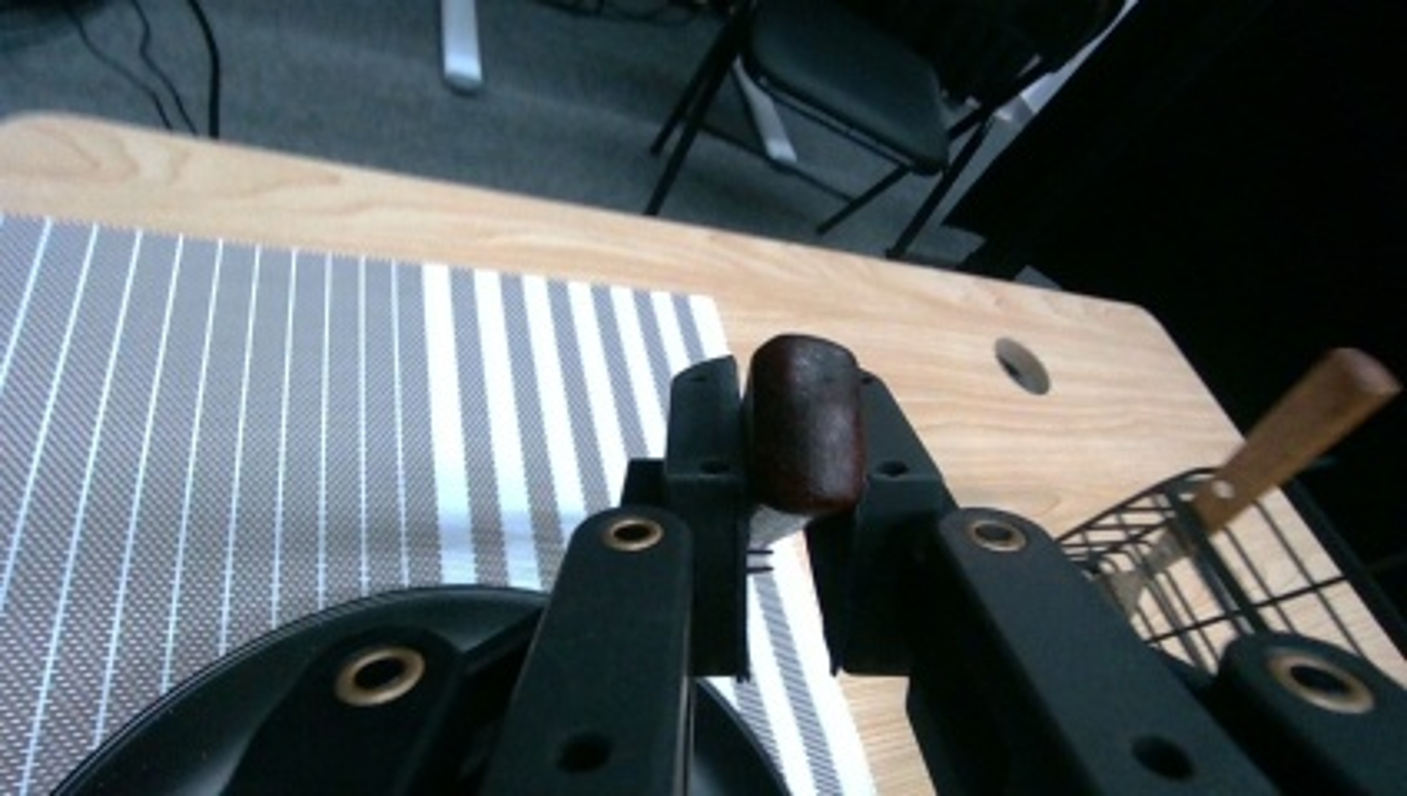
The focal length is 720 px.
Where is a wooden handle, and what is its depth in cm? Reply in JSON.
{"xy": [1352, 386], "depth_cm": 19.3}
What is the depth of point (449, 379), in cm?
29.3
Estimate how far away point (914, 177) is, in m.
1.991
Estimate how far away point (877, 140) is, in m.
1.093
